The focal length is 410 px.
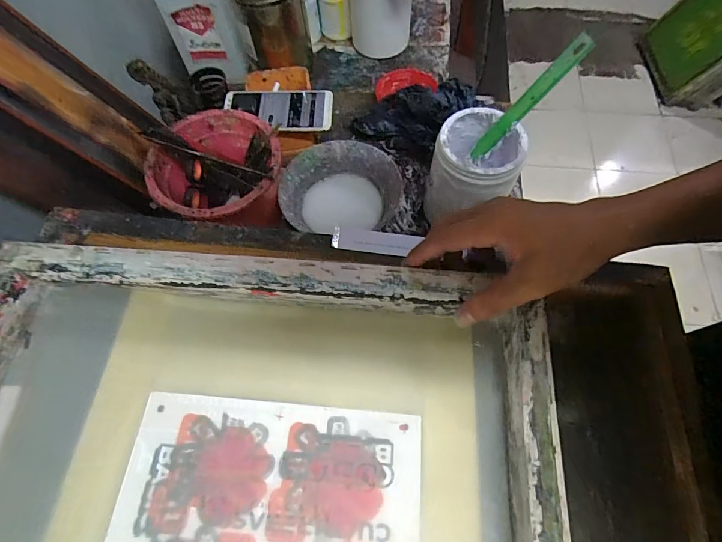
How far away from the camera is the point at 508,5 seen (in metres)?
1.981

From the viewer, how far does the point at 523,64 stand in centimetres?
177.7

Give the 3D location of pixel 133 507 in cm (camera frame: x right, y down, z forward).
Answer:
(-16.1, 16.7, 28.7)

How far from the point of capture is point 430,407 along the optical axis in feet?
1.047

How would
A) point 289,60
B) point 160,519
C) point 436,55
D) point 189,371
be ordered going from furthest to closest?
point 436,55, point 289,60, point 189,371, point 160,519

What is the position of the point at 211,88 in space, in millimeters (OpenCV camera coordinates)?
(-227, -278, 615)

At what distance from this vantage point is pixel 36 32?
17.41 inches

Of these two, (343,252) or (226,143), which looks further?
(226,143)

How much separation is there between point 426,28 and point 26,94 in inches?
24.73

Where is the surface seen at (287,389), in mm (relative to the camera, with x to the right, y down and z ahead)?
(-58, 94, 321)

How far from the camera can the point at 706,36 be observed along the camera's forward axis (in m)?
1.568

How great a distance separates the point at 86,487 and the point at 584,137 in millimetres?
1903

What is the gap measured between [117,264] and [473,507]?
0.330 metres

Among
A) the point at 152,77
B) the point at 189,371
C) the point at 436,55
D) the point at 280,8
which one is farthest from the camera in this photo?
the point at 436,55

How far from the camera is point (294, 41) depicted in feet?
2.137

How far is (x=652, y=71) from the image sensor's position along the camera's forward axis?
67.07 inches

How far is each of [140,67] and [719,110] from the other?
2061 millimetres

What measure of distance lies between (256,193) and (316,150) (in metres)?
0.141

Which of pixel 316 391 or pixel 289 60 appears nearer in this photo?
pixel 316 391

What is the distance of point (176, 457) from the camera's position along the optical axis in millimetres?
302

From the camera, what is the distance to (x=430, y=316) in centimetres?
35.0

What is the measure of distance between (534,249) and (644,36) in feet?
6.725

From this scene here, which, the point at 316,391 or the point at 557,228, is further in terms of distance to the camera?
the point at 316,391
